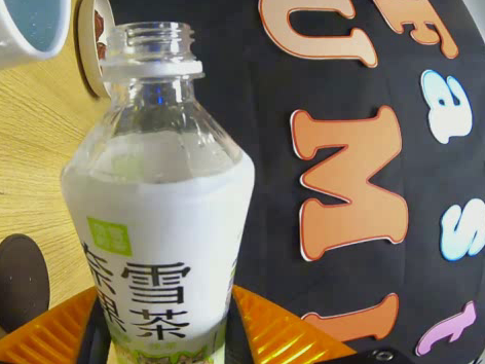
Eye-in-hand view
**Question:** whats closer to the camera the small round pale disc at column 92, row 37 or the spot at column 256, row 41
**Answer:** The small round pale disc at column 92, row 37 is closer to the camera.

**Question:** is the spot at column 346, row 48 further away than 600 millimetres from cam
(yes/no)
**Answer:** Yes.

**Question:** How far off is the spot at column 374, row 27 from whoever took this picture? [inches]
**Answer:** Roughly 31.3 inches.

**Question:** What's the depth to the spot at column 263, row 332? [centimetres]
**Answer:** It's roughly 11.0 centimetres from the lens.

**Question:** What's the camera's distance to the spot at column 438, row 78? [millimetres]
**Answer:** 838 millimetres.

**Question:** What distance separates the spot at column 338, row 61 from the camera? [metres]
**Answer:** The depth is 0.748 metres.

